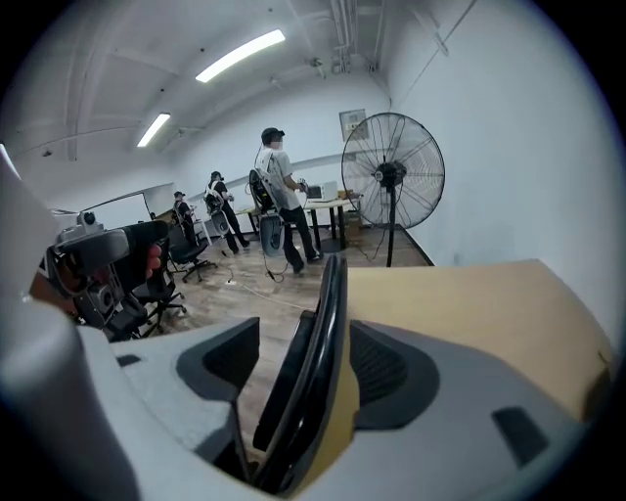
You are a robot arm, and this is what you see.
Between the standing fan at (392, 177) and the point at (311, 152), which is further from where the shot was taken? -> the point at (311, 152)
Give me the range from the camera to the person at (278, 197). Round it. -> 5 ft
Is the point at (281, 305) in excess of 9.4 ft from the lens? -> no
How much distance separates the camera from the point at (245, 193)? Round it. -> 11 ft
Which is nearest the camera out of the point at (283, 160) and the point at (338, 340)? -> the point at (338, 340)
